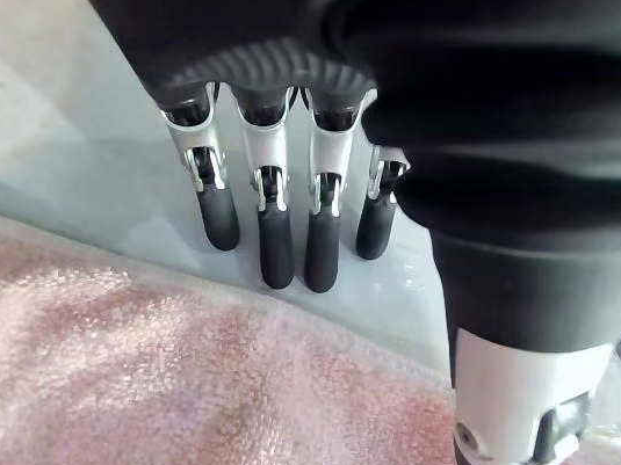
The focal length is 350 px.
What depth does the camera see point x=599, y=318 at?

5.8 cm.

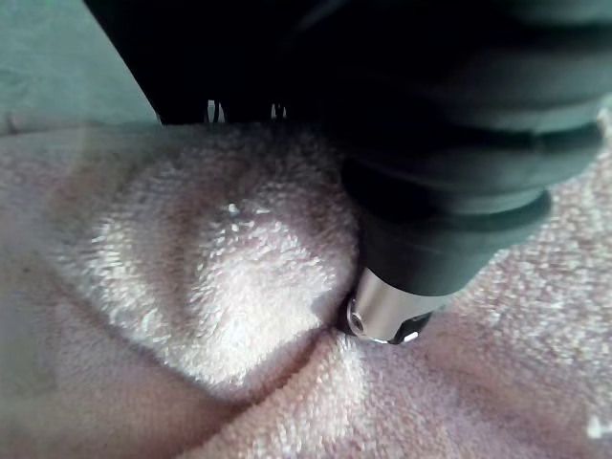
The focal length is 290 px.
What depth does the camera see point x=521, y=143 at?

7.0 cm.

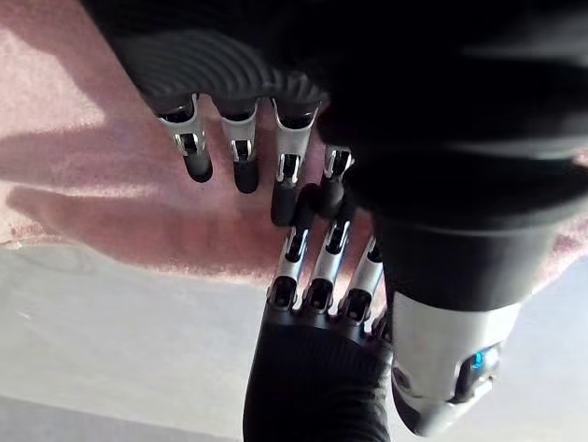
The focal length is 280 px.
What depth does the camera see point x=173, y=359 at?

39.7 cm.

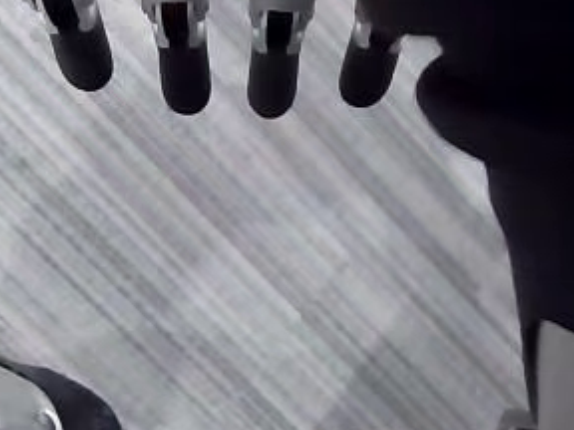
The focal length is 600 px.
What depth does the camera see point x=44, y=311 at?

56.1 cm.

